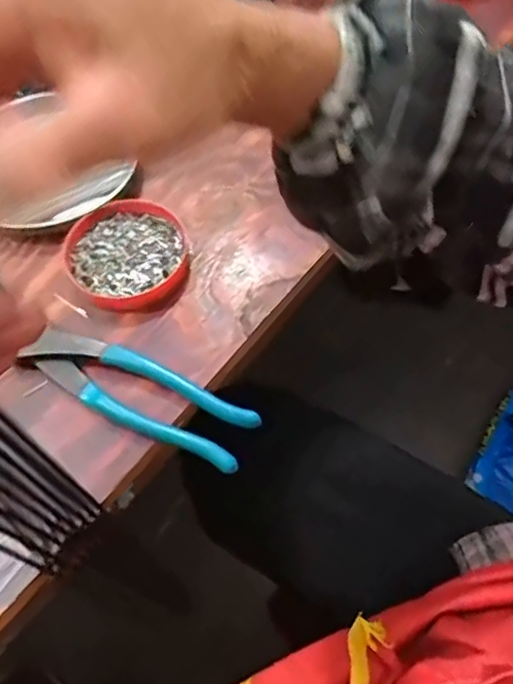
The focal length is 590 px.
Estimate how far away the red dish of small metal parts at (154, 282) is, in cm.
40.3
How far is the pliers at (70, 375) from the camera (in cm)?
35.3
